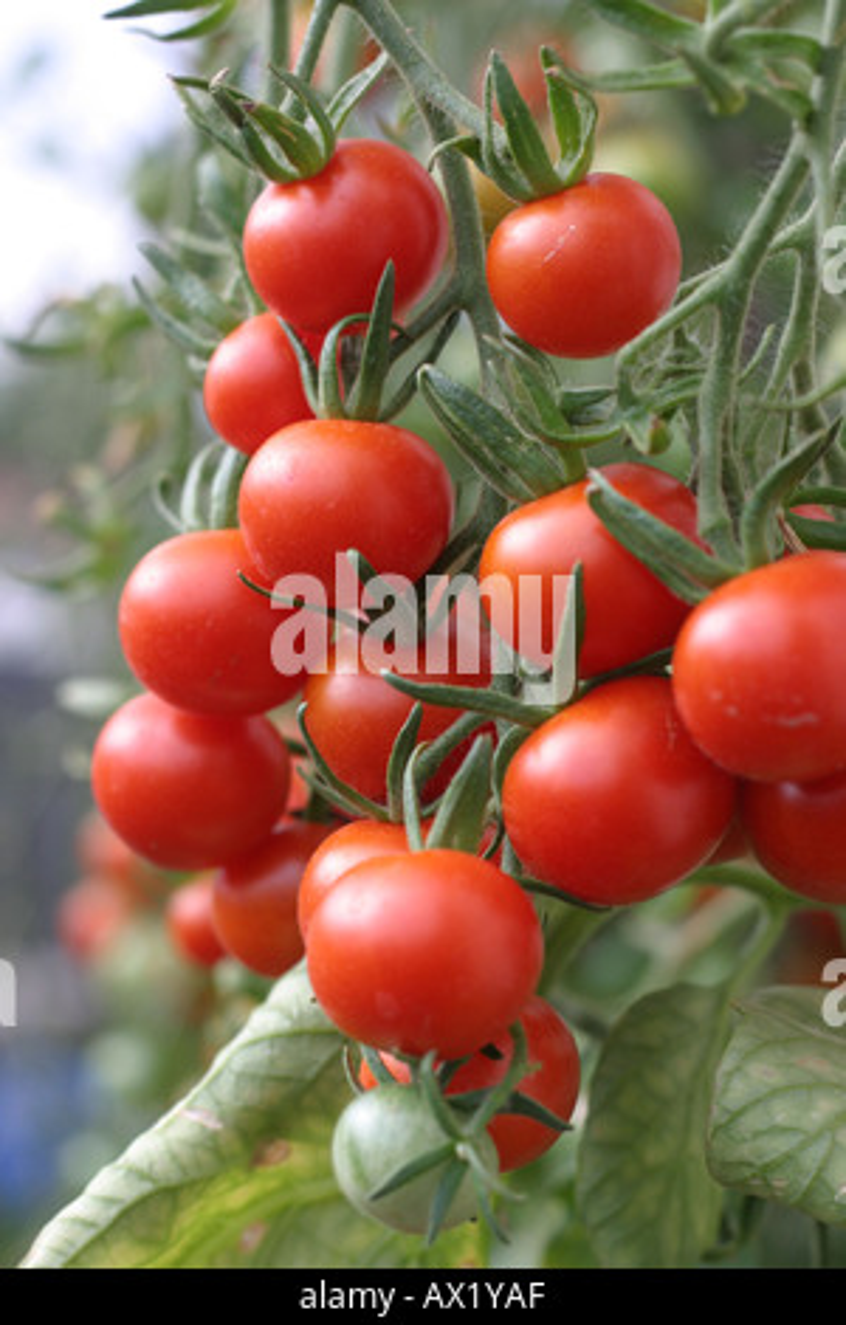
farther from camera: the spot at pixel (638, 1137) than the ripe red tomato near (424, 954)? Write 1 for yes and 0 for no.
1

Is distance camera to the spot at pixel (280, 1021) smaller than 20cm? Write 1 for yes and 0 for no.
0

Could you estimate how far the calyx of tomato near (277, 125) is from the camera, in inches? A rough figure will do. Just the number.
12

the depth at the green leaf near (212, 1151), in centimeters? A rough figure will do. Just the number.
34

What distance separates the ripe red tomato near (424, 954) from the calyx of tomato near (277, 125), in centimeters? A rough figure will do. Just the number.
11

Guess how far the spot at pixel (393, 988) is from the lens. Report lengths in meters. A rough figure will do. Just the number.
0.27

